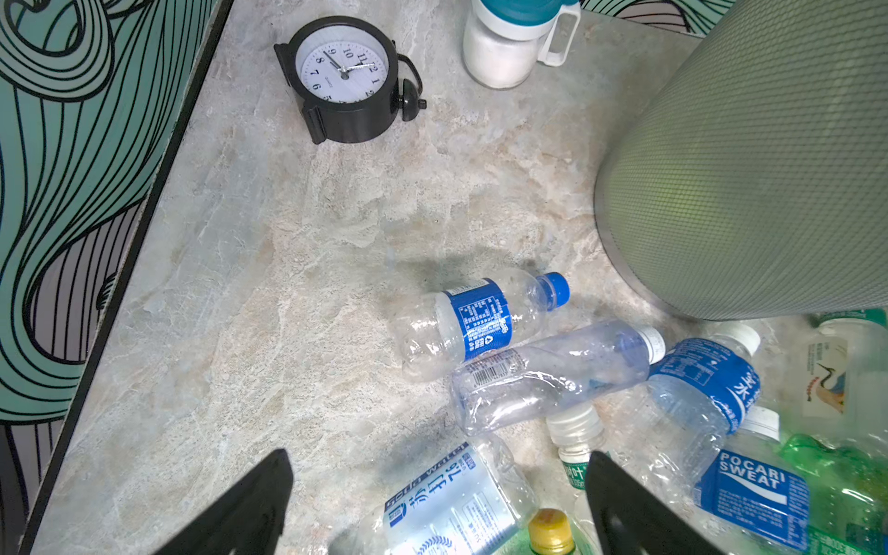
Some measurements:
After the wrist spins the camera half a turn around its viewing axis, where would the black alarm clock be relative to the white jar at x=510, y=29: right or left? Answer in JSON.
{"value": "right"}
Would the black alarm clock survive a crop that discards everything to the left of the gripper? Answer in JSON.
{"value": "no"}
